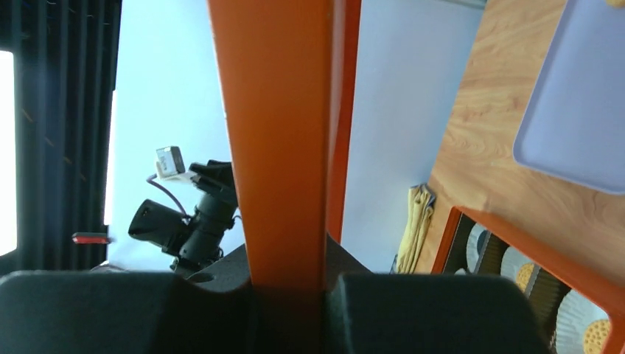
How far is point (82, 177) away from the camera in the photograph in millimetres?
2403

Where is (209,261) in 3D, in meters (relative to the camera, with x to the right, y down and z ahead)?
(-0.156, 0.135, 0.494)

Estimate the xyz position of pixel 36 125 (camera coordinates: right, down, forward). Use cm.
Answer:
(-169.1, -31.0, 194.2)

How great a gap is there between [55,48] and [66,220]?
118.7cm

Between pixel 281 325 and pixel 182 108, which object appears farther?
pixel 182 108

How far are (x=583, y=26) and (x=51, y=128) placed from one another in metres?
2.639

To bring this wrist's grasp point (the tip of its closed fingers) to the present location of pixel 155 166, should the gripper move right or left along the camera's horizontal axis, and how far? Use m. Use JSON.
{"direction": "left", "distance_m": 0.216}

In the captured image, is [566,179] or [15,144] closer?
[566,179]

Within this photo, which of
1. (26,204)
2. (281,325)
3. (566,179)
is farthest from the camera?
(26,204)

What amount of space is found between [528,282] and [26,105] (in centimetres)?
251.9

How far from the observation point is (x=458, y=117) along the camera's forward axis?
746 mm

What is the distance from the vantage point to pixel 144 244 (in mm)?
1039

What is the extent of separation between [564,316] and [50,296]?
0.424 meters

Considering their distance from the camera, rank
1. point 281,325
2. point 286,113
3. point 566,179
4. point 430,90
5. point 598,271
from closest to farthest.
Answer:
1. point 286,113
2. point 281,325
3. point 598,271
4. point 566,179
5. point 430,90

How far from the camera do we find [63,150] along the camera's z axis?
214.4cm

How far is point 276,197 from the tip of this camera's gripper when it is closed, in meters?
0.093

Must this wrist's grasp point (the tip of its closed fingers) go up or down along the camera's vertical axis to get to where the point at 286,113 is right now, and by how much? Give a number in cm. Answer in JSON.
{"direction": "up", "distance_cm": 2.9}

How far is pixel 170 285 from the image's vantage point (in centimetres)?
3.3

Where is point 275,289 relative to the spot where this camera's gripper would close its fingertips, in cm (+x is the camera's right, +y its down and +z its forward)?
(-0.2, 0.7, -7.4)

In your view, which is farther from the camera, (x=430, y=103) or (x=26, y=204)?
(x=26, y=204)

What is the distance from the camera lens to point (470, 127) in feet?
2.212

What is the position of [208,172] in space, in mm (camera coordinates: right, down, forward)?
(-138, -3, 431)

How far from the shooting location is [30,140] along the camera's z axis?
192.8 centimetres

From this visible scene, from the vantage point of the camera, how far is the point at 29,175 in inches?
77.04

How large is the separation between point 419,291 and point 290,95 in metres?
0.032

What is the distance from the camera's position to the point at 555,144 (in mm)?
406

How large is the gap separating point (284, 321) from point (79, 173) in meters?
2.827
